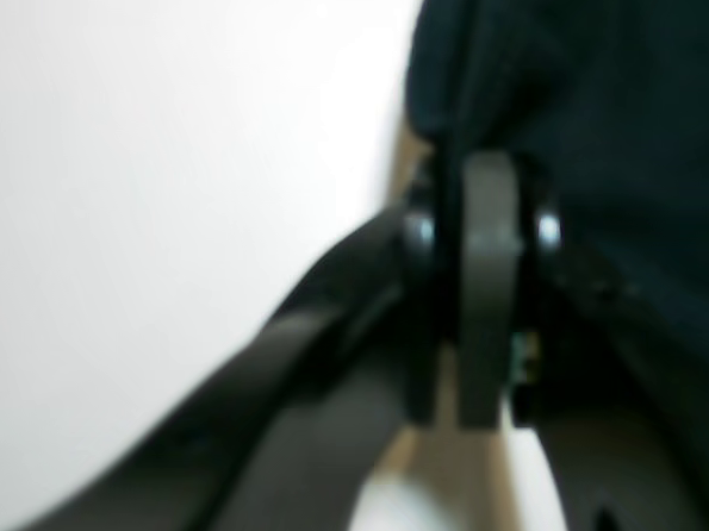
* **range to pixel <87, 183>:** 15.5 centimeters
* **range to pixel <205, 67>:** 16.1 centimeters
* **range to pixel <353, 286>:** 8.8 centimeters
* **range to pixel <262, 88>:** 15.8 centimeters
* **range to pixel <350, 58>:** 15.9 centimeters
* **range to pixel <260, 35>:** 16.2 centimeters
